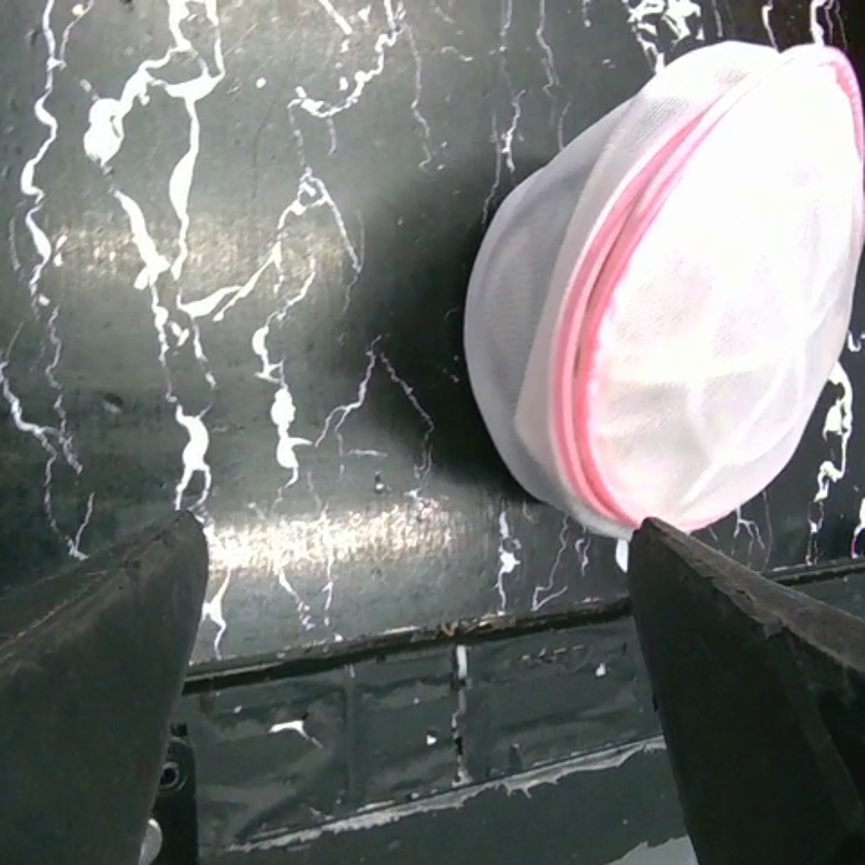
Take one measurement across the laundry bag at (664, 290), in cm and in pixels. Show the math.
Physical size ≈ 13.3 cm
Edges: (469, 290), (851, 290)
Size in pixels = 851 - 469 = 382 px
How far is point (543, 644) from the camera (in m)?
0.35
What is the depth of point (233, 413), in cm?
28.1
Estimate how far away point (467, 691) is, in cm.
33.4
